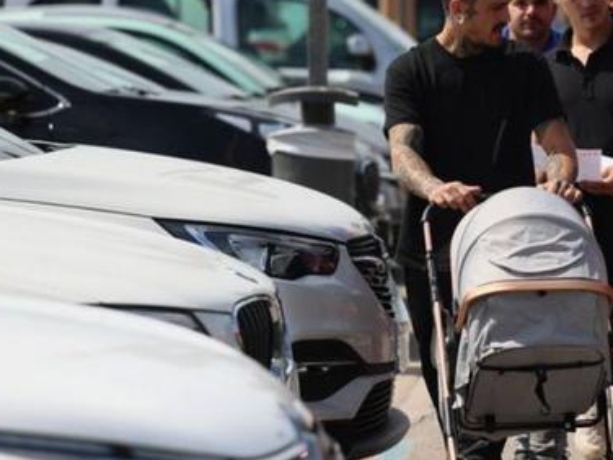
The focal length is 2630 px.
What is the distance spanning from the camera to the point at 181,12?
20271 mm

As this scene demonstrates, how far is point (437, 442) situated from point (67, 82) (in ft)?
9.55

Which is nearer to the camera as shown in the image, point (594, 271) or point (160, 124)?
point (594, 271)

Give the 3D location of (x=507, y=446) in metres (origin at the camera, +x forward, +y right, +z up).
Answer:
(9.41, 0.72, -0.77)

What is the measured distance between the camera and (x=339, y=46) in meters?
20.2

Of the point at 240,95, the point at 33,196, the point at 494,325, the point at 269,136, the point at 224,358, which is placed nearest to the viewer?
the point at 224,358

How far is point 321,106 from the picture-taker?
40.7ft

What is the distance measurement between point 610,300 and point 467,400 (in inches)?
17.9

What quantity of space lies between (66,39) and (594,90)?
758 centimetres

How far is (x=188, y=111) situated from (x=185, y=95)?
21.7 inches

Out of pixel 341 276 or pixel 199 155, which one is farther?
pixel 199 155

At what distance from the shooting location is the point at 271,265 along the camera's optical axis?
332 inches

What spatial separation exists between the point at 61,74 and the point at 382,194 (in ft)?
13.1

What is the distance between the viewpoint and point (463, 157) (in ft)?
25.3

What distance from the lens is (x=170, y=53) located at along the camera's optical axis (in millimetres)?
16352

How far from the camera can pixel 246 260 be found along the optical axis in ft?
27.7

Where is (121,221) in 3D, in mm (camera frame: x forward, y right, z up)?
(8245, -577, 28)

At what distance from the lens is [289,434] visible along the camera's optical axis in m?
4.89

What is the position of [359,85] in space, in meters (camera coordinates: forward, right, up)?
(18.94, 0.38, 1.04)

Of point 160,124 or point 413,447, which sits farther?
point 160,124

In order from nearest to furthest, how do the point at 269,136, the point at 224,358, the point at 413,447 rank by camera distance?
1. the point at 224,358
2. the point at 413,447
3. the point at 269,136

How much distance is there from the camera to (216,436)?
465cm

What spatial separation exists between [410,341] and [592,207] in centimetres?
447
